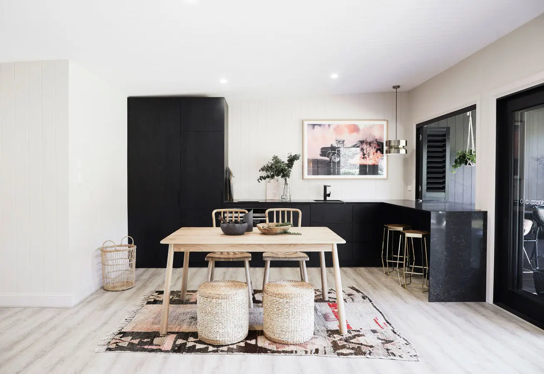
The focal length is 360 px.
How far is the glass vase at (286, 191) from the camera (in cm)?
528.9
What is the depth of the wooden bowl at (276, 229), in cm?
299.4
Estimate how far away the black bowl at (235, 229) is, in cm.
294.9
